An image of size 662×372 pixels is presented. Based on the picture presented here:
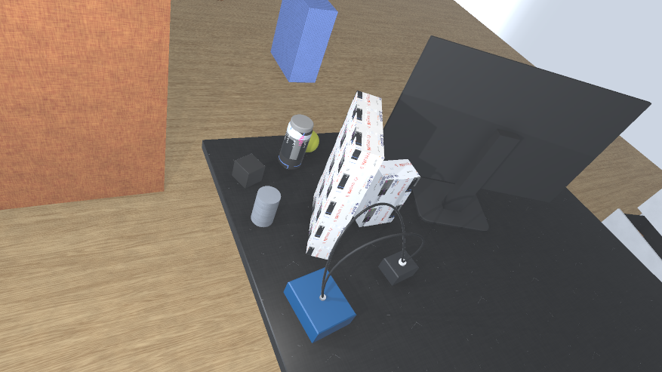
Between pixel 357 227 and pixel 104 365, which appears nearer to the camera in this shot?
pixel 357 227

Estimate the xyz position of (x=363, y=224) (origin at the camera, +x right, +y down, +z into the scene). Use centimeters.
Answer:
(7.9, 9.4, 98.0)

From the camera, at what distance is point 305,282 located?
78.1cm

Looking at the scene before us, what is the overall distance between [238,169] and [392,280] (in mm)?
435

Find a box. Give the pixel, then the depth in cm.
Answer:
[387, 190], 90.4 cm

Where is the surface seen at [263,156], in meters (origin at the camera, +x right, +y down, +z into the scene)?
(-0.178, -0.077, 1.052)

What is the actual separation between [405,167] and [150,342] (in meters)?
1.20

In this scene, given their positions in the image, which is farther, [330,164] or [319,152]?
[319,152]

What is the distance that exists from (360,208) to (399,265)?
0.17 meters

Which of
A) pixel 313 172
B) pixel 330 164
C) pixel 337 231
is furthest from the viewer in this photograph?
pixel 313 172

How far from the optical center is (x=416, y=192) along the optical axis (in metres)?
1.13

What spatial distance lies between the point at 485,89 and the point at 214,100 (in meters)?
2.07

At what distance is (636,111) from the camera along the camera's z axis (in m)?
0.94

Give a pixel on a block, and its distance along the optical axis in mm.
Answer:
[247, 170], 927 mm

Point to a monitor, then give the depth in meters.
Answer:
[497,130], 0.950 meters

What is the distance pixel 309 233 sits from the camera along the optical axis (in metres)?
0.92

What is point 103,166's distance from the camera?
5.638 feet

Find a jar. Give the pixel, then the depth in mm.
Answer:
(296,142), 978 mm

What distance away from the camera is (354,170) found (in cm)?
70.0

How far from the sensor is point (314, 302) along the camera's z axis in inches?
29.84

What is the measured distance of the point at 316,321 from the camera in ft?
2.40
